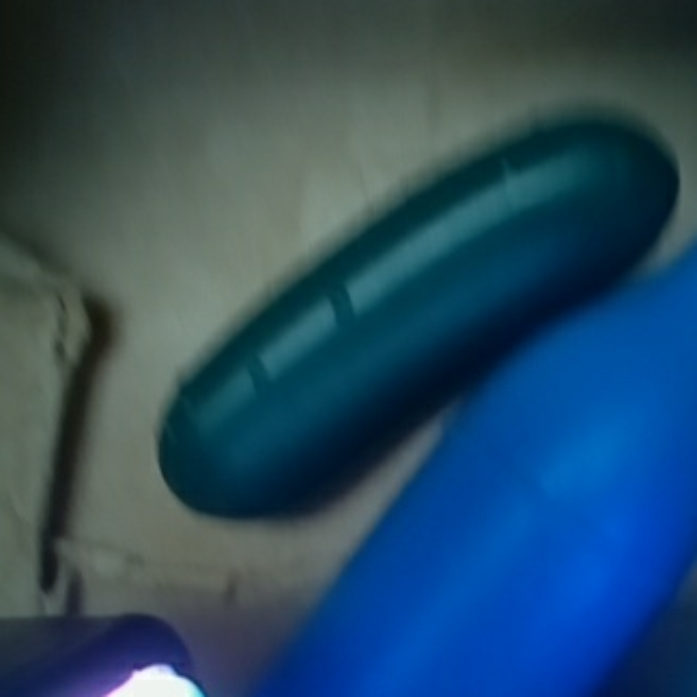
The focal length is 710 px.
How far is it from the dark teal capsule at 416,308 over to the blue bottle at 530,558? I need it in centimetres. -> Looks like 3.0 centimetres.
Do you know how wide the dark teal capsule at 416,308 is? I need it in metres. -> 0.022 metres or so.
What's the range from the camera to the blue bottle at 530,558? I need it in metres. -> Depth: 0.074 metres.
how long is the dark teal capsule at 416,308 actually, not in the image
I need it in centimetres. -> Looks like 7.1 centimetres.
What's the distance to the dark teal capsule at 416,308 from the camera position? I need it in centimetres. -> It's roughly 8.1 centimetres from the lens.
